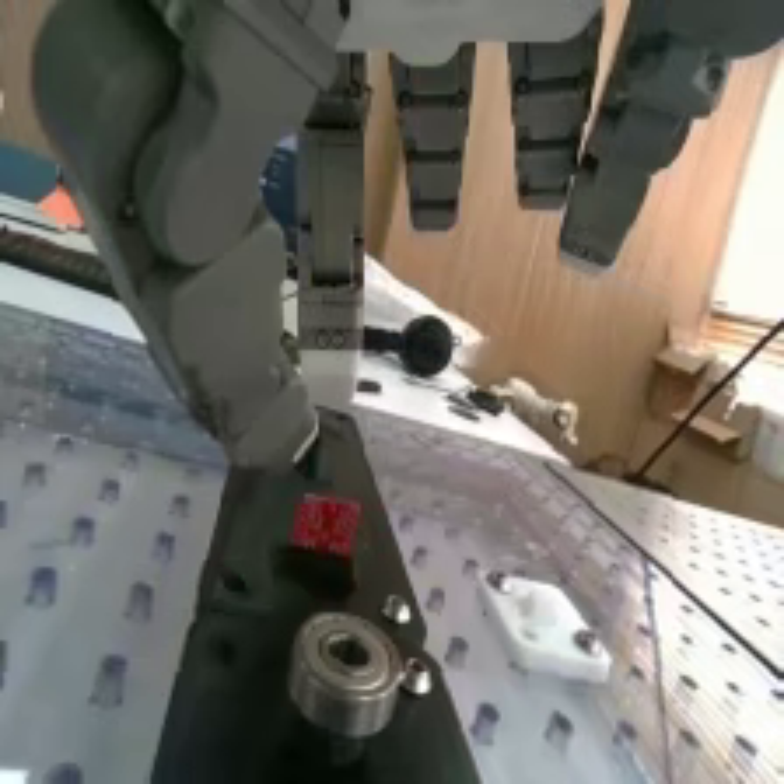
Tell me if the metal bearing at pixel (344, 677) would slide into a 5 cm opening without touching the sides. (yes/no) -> Yes.
